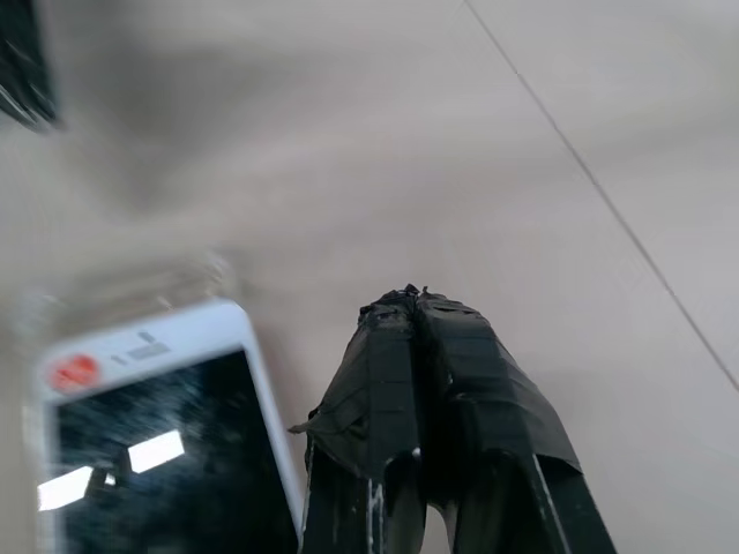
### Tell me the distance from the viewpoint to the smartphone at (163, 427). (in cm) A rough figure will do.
11 cm

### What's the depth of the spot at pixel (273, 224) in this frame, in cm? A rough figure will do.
15 cm

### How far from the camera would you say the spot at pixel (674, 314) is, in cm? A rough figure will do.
15 cm

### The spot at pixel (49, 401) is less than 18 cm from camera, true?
Yep

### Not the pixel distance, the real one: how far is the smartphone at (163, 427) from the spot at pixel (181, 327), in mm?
26 mm

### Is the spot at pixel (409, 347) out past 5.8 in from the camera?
Nope

